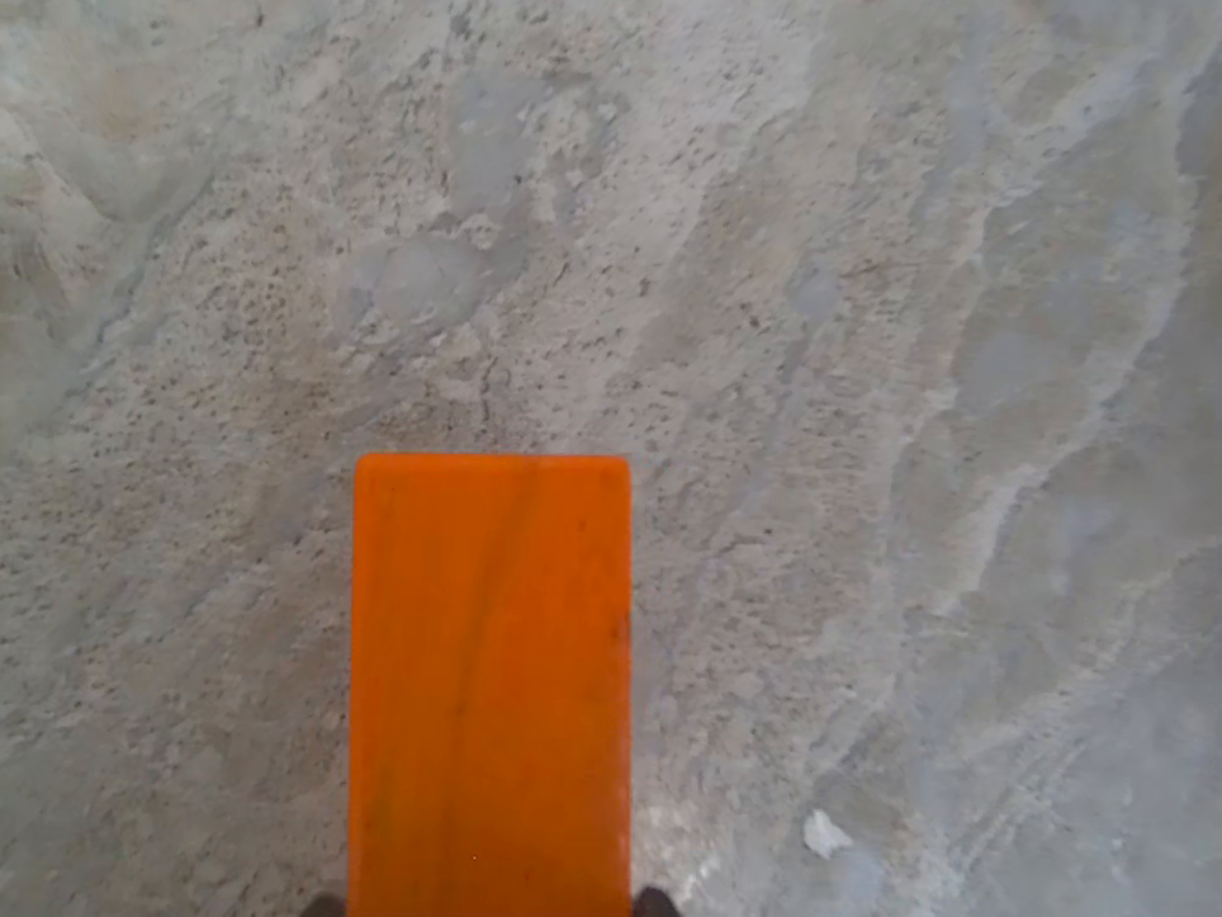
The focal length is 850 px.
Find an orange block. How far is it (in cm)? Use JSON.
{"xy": [486, 702], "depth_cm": 10.0}
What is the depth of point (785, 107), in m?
0.128
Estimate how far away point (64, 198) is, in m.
0.113
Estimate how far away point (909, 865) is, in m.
0.122
